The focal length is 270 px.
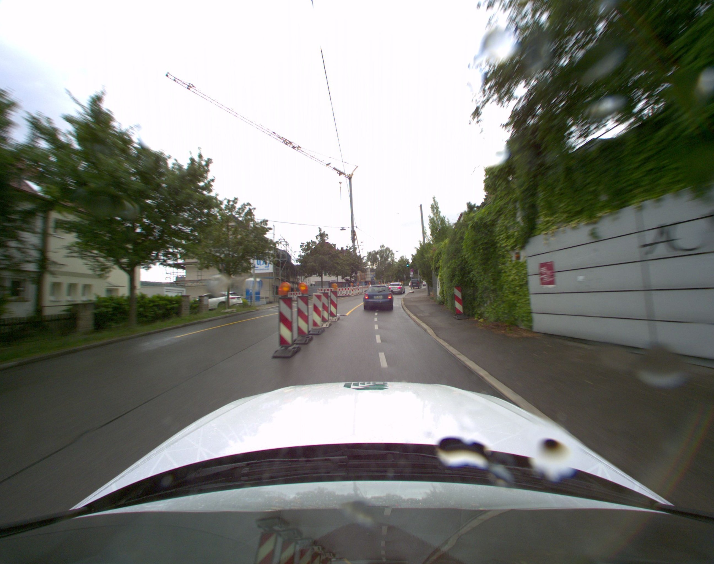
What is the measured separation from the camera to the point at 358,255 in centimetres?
4525

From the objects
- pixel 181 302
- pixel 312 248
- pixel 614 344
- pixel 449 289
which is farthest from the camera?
pixel 312 248

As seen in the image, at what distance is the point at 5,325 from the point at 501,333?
15.6m

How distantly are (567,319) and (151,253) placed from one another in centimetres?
1376

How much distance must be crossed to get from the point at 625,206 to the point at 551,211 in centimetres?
155

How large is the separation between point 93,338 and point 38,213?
3690mm

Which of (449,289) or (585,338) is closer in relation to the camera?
(585,338)

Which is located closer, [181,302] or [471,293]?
[471,293]

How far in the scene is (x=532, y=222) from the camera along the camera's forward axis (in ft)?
22.1

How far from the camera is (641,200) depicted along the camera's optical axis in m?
4.36

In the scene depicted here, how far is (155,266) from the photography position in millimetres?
11706

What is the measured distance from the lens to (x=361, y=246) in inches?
2030

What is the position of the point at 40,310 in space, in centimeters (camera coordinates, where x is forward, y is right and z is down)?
(1090, -1310, 121)

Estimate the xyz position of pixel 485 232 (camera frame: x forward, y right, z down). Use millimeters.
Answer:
(8693, 4025, -1526)

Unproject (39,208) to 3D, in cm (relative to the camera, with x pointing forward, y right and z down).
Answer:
(899, -1084, -239)

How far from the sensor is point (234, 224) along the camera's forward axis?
1604 centimetres

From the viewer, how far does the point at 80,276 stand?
12560mm

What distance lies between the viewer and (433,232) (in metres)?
22.4

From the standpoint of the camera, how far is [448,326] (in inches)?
343

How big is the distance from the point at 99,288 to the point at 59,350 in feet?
30.4

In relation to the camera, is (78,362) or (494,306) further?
(494,306)

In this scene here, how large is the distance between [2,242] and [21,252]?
7.36ft

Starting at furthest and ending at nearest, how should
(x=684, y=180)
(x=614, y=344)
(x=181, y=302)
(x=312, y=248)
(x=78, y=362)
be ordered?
(x=312, y=248)
(x=181, y=302)
(x=78, y=362)
(x=614, y=344)
(x=684, y=180)
